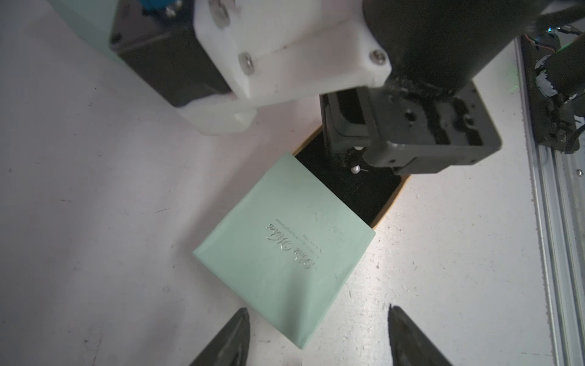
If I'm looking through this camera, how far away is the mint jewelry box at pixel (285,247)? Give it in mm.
Approximately 133 mm.
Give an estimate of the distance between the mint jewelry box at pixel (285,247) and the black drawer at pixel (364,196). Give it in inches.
3.3 in
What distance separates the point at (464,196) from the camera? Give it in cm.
That's 22.8 cm.
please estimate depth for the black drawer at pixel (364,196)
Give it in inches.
The depth is 7.0 in.
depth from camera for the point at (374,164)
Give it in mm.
Somewhere near 84 mm.
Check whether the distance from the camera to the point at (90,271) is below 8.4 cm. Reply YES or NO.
NO
